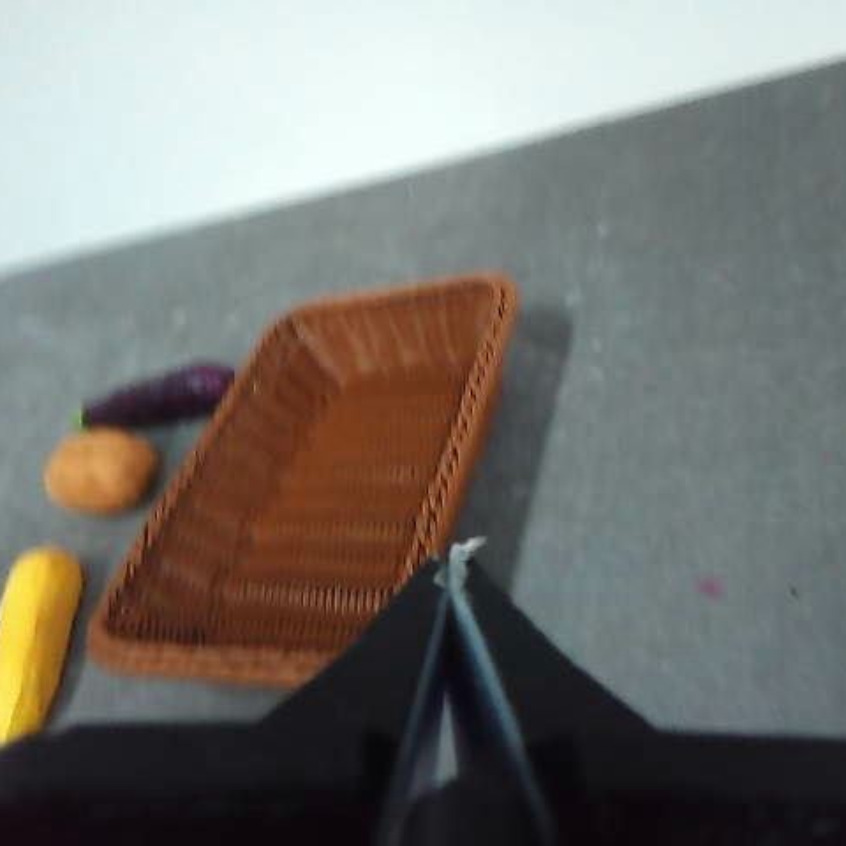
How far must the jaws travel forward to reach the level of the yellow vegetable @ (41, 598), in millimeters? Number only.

303

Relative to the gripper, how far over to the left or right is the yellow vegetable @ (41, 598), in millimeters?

left by 256

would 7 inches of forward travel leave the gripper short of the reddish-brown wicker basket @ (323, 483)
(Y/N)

Y

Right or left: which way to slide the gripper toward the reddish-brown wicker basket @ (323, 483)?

left

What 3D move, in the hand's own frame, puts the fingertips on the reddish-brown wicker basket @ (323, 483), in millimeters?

left by 88; down by 154; forward by 353

